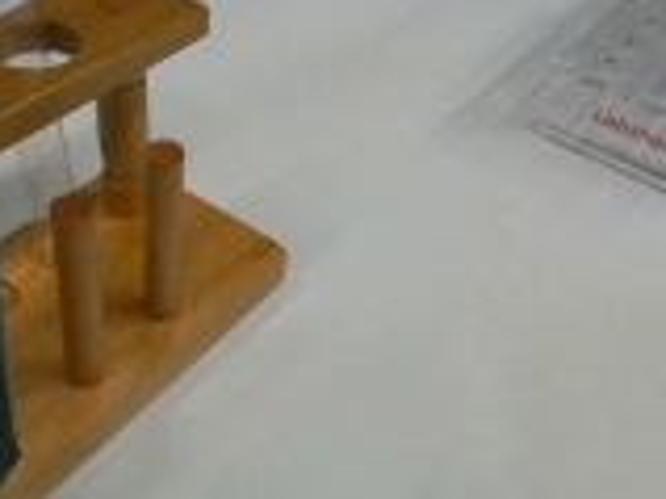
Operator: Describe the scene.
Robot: A wooden test tube rack with upright pegs stands at the left on a white surface, with a clear glass tube in one of its holes. At the top right is part of a clear, flat plastic item with red lettering. The space between them is empty.
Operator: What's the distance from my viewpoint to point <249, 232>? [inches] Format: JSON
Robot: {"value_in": 11.3}
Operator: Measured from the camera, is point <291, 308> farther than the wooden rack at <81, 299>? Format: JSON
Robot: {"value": true}
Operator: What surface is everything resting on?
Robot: A plain white surface
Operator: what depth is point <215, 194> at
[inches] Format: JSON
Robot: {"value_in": 12.7}
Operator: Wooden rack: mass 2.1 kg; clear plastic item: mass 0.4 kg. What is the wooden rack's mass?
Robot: The wooden rack's mass is 2.1 kg.
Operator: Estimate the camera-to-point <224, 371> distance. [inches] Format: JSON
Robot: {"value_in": 10.4}
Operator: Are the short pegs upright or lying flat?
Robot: Upright
